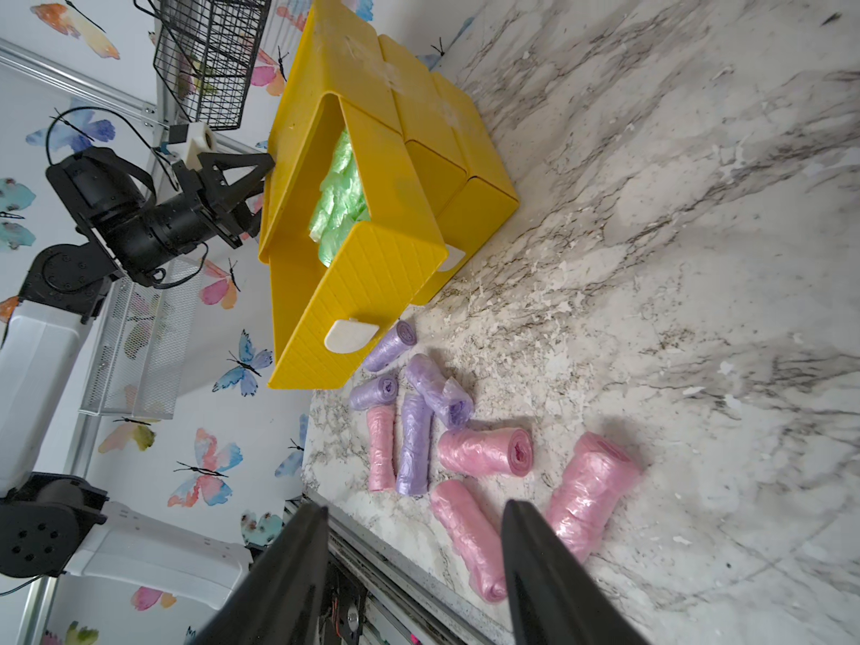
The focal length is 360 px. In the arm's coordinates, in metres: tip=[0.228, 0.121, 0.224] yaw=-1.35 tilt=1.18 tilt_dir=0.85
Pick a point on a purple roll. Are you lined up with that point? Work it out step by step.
Purple roll: pixel (400, 339)
Going straight down, the gripper lands at: (718, 502)
Gap right in the image: about -0.299 m
Gap up in the image: about 0.174 m
Image right, in the arm's axes = (cos(yaw), sin(yaw)) = (cos(-1.35), sin(-1.35)) = (0.219, -0.976)
Image up, in the arm's axes = (-sin(yaw), cos(yaw)) = (0.976, 0.219)
Move = gap right * image right + gap up * image up = -0.299 * (0.219, -0.976) + 0.174 * (0.976, 0.219) = (0.104, 0.330) m
New position = tip + move = (0.228, 0.121) + (0.104, 0.330) = (0.332, 0.451) m
Distance to move = sqrt(0.104^2 + 0.330^2) = 0.346 m
Lined up (within 0.02 m)? 0.346 >= 0.02, so no
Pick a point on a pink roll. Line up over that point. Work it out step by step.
Pink roll: pixel (475, 453)
Going straight down, the gripper lands at: (718, 502)
Gap right in the image: about -0.165 m
Gap up in the image: about 0.031 m
Image right, in the arm's axes = (cos(yaw), sin(yaw)) = (cos(-1.35), sin(-1.35)) = (0.219, -0.976)
Image up, in the arm's axes = (-sin(yaw), cos(yaw)) = (0.976, 0.219)
Move = gap right * image right + gap up * image up = -0.165 * (0.219, -0.976) + 0.031 * (0.976, 0.219) = (-0.006, 0.168) m
New position = tip + move = (0.228, 0.121) + (-0.006, 0.168) = (0.222, 0.289) m
Distance to move = sqrt((-0.006)^2 + 0.168^2) = 0.168 m
Lined up already (within 0.02 m)? 0.168 >= 0.02, so no
